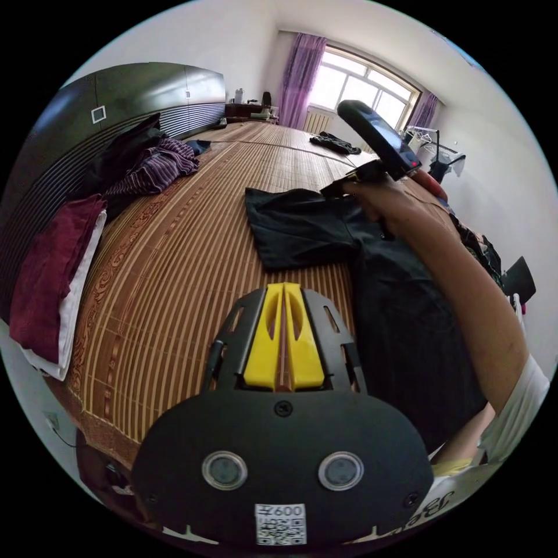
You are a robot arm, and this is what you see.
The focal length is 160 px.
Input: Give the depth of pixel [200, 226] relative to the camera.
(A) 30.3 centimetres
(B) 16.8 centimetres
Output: A
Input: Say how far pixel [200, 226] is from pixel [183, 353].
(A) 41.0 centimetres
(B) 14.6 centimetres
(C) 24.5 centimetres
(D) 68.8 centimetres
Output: C
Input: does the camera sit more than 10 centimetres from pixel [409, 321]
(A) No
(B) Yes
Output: B
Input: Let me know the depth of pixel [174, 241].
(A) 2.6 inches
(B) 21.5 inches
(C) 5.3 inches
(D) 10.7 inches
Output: D
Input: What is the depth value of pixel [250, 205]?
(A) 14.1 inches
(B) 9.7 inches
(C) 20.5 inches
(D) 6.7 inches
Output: A
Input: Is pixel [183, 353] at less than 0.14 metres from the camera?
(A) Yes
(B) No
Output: B
